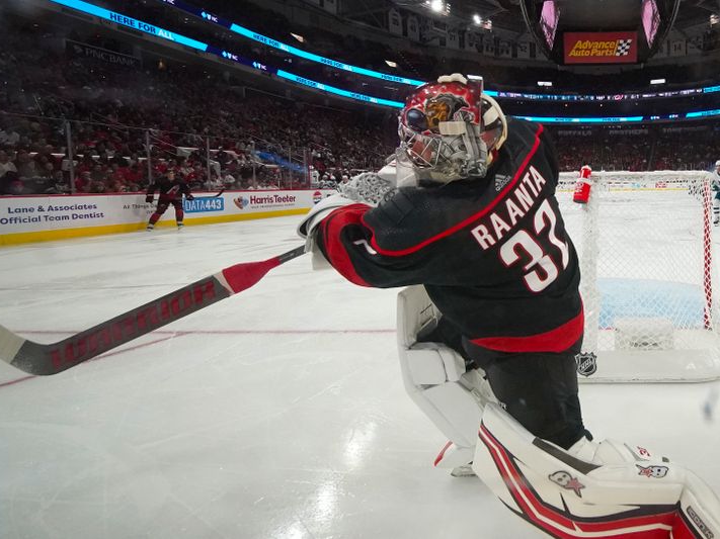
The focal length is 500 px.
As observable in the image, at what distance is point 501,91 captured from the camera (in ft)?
103

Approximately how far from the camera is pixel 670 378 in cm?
209

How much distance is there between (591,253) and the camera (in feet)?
7.18

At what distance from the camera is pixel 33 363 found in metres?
1.17

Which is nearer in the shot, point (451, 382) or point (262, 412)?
point (451, 382)

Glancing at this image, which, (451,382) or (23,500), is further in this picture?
(23,500)

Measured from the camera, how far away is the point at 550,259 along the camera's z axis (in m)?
1.00

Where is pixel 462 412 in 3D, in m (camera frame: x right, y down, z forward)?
(0.24, 0.34, 1.19)

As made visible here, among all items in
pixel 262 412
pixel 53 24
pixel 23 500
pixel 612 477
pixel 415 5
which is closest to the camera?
pixel 612 477

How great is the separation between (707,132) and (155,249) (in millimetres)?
37500

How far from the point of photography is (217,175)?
10.9m

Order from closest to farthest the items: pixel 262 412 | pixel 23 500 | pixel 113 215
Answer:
pixel 23 500 < pixel 262 412 < pixel 113 215

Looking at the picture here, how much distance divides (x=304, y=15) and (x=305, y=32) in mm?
910

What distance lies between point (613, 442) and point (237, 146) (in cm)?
1169

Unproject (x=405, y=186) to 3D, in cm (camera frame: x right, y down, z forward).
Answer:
(10, -18, 106)

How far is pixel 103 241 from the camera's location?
747 cm

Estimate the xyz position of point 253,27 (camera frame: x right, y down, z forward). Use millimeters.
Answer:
(-3946, -8991, 18553)

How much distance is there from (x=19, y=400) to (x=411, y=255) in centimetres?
193

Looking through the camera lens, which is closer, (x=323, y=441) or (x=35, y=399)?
(x=323, y=441)

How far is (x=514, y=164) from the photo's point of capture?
1012 mm

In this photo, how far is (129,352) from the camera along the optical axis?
2619 mm

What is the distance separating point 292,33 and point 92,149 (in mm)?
14094

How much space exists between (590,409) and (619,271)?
9.23 feet
